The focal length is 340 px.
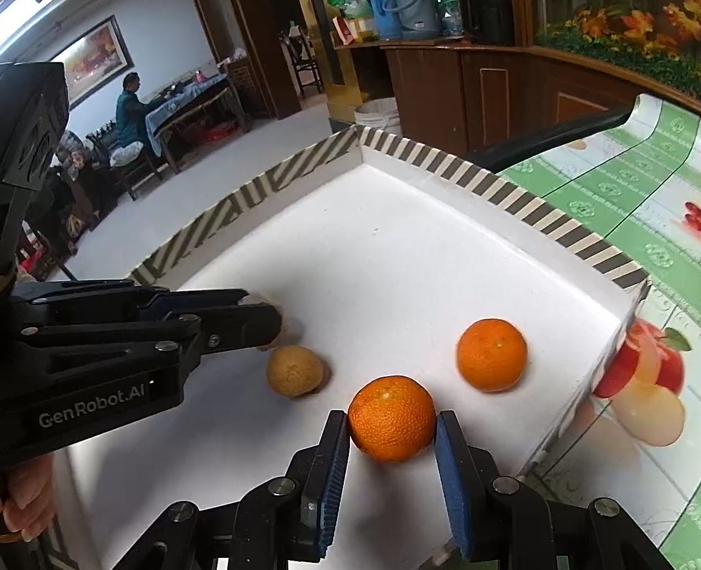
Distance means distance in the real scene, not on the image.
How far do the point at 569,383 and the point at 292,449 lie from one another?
127 mm

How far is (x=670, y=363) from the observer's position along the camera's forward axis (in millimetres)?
113

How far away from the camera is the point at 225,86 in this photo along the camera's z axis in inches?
116.45

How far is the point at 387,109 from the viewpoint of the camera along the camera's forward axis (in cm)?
168.7

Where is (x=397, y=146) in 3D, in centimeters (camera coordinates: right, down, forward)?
(3.0, -9.8, 22.2)

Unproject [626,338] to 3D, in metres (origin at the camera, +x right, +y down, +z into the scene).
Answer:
(0.142, 0.022, 0.131)

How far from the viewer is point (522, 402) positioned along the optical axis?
0.12 meters

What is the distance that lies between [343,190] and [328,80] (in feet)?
6.86

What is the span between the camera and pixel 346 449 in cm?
10.4

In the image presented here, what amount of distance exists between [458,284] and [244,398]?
12.4 cm

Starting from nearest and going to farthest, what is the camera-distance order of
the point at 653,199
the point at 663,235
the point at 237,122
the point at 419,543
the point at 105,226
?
the point at 419,543, the point at 663,235, the point at 653,199, the point at 105,226, the point at 237,122

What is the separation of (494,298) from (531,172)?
0.15 metres

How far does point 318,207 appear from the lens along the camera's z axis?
0.24 m

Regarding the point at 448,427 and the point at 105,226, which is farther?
the point at 105,226

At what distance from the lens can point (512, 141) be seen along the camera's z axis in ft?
0.92

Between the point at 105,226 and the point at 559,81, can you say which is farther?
the point at 105,226

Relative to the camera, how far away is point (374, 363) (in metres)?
0.15
